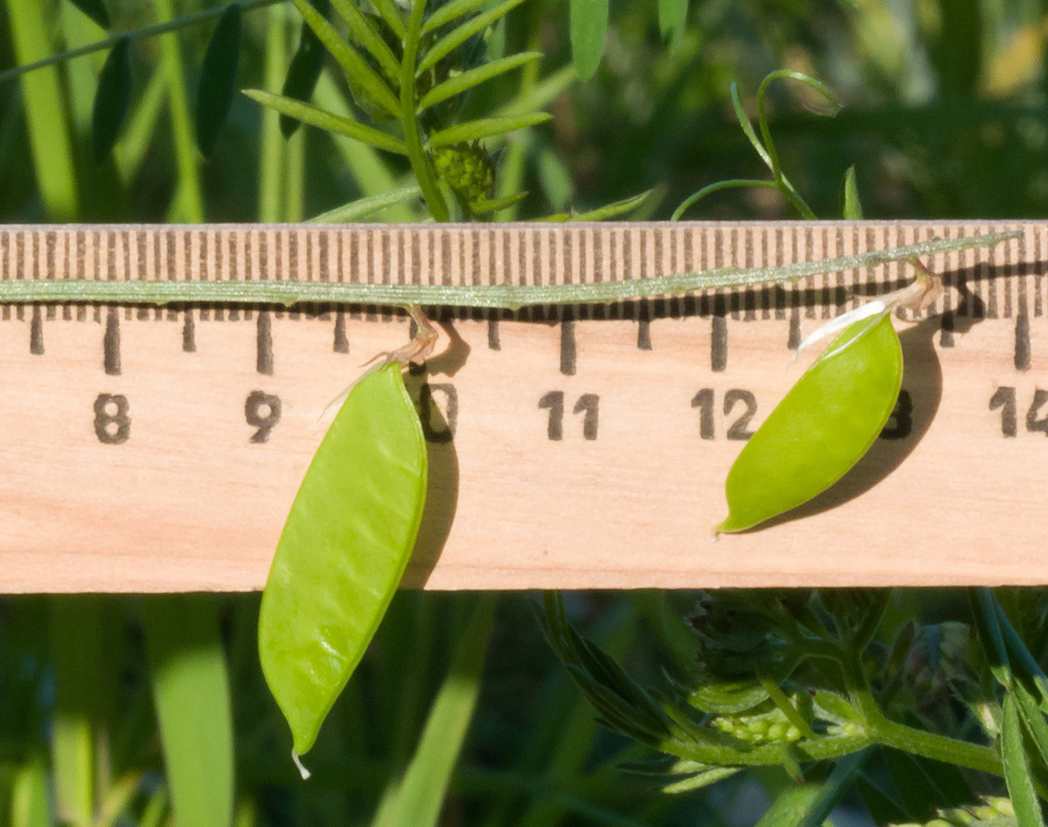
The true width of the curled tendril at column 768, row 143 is 1.0 cm.
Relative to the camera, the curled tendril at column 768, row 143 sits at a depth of 11.3 cm.
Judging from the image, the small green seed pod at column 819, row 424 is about 1.8 cm long.
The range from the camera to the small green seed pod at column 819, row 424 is 10.6 cm.
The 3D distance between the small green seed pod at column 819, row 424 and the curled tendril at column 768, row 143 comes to 2.1 cm.
